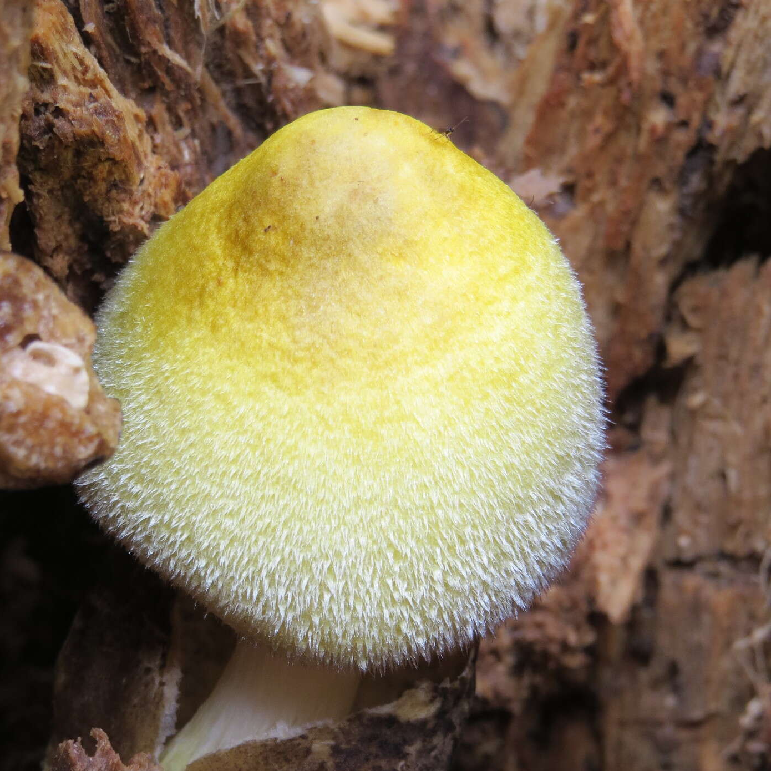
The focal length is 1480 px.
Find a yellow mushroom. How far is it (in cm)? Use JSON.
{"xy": [346, 411], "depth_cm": 8.2}
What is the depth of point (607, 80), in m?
0.115
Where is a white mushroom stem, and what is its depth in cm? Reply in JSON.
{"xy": [259, 705], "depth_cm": 9.7}
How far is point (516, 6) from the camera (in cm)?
12.9
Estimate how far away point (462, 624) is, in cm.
8.6
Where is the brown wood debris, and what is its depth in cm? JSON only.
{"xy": [19, 375], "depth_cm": 7.9}
